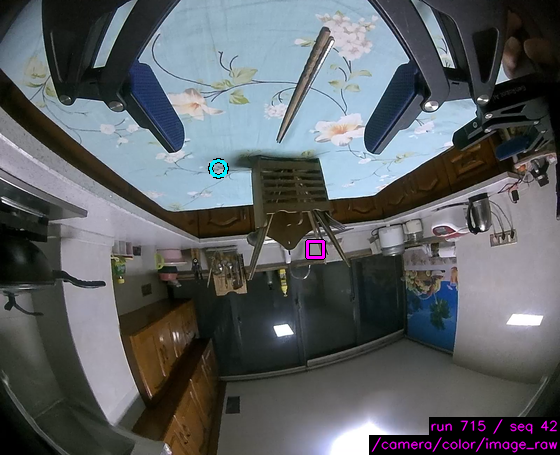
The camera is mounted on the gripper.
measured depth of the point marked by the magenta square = 2.044 m
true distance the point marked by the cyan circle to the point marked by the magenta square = 1.735 m
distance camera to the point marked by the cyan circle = 0.439 m
